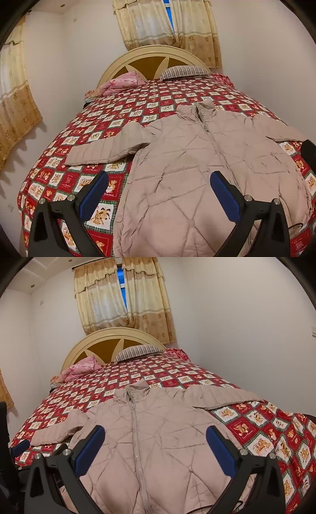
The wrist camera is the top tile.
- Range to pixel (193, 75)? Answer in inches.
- 51.1in
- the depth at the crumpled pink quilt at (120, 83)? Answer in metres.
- 1.279m
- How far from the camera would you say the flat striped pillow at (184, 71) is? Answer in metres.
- 1.299m
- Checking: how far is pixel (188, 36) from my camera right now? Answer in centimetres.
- 128.8cm
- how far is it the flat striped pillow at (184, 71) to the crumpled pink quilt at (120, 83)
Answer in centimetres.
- 76.1cm
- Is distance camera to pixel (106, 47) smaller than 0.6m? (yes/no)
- No
